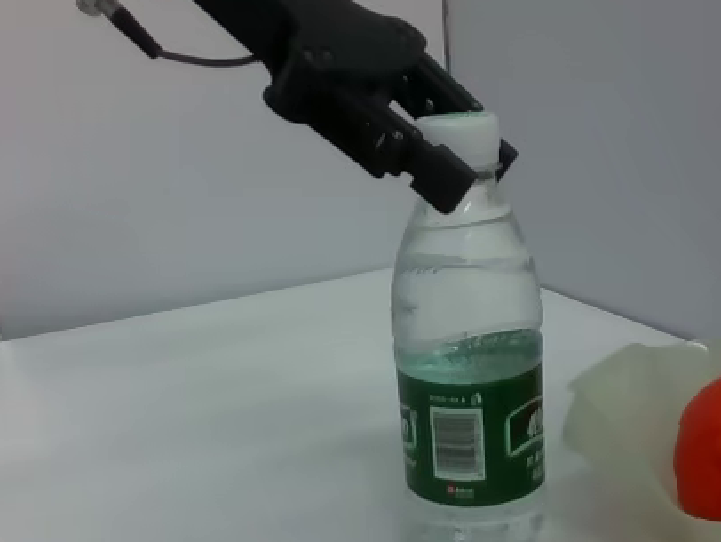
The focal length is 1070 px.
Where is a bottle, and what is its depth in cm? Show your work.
Location: (466, 281)
Edge pixels: (395, 344), (542, 342)
Size in the image = sqrt((542 - 395)**2 + (344 - 342)**2) = 147 px
Physical size ~ 6.0 cm
Depth = focal length * physical size / size in the image = 1070 * 6.0 / 147 = 43.7 cm
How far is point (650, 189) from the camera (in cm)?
70.8
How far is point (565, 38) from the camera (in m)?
0.753
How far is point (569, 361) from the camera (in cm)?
69.3
